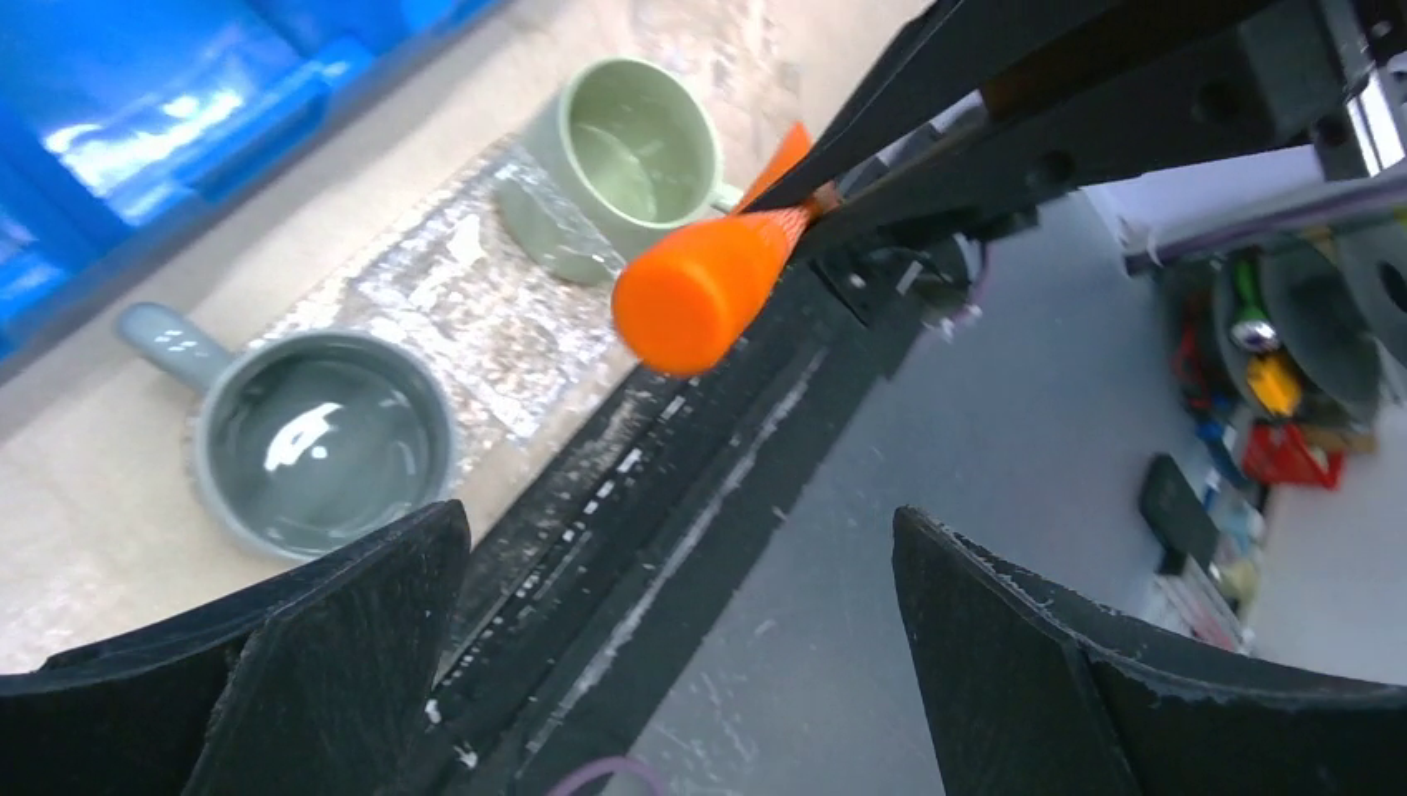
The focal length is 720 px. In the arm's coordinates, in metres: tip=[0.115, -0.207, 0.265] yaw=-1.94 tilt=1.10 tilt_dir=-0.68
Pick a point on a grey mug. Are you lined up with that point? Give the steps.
Grey mug: pixel (324, 446)
Spot straight below the gripper: (436, 522)
Gap right in the image ≈ -0.055 m
Gap up in the image ≈ 0.034 m
Image right, in the arm's axes = (cos(yaw), sin(yaw)) = (cos(-1.94), sin(-1.94)) = (-0.361, -0.933)
Image up, in the arm's axes = (-sin(yaw), cos(yaw)) = (0.933, -0.361)
Move = gap right × image right + gap up × image up = -0.055 × (-0.361, -0.933) + 0.034 × (0.933, -0.361) = (0.052, 0.039) m
Target = tip + move = (0.115, -0.207) + (0.052, 0.039) = (0.167, -0.168) m
Length of the move = √(0.052² + 0.039²) = 0.065 m
Lined up (within 0.02 m)? 0.065 ≥ 0.02, so no
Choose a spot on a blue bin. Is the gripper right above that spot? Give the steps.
Blue bin: pixel (168, 95)
Spot straight below the gripper: (436, 522)
Gap right in the image ≈ -0.134 m
Gap up in the image ≈ 0.193 m
Image right, in the arm's axes = (cos(yaw), sin(yaw)) = (cos(-1.94), sin(-1.94)) = (-0.361, -0.933)
Image up, in the arm's axes = (-sin(yaw), cos(yaw)) = (0.933, -0.361)
Move = gap right × image right + gap up × image up = -0.134 × (-0.361, -0.933) + 0.193 × (0.933, -0.361) = (0.228, 0.055) m
Target = tip + move = (0.115, -0.207) + (0.228, 0.055) = (0.343, -0.152) m
Length of the move = √(0.228² + 0.055²) = 0.235 m
Lined up (within 0.02 m)? 0.235 ≥ 0.02, so no
